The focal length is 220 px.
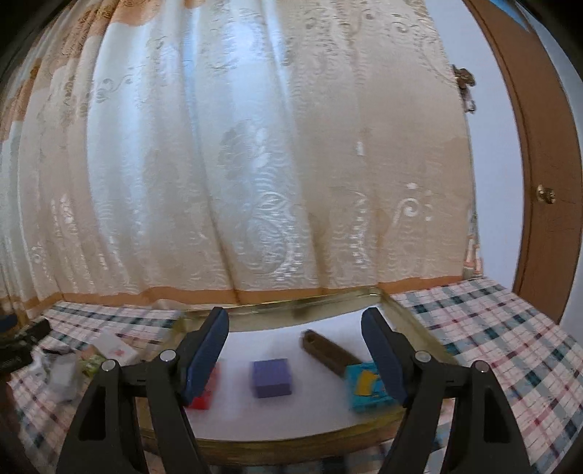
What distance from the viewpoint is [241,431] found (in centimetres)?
14.9

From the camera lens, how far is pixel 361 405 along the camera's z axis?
145 millimetres

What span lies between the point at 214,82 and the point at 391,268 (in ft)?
1.395

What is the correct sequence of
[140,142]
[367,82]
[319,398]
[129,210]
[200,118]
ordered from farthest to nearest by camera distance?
1. [129,210]
2. [140,142]
3. [200,118]
4. [367,82]
5. [319,398]

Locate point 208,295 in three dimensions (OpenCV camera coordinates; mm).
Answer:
(-155, 80, 379)

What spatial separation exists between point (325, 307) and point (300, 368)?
0.103 meters

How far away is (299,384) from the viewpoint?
20.7 centimetres

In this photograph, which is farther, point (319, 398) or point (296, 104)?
point (296, 104)

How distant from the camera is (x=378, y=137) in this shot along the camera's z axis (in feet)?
0.926

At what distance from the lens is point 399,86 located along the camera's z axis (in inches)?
9.67

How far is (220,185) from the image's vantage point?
322mm

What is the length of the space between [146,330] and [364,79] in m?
0.540

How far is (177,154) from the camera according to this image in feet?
0.939

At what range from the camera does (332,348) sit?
23.6 centimetres

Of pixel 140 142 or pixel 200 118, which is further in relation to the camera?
pixel 140 142

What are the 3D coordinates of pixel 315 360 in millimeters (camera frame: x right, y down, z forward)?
(24, 128, 239)

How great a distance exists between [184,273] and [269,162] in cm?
24.3

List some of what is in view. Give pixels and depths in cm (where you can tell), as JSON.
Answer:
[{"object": "purple cube", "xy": [271, 377], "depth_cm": 19.6}, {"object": "red block", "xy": [205, 393]}, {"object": "wooden door", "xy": [539, 164]}, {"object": "tin", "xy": [299, 304], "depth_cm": 30.6}]
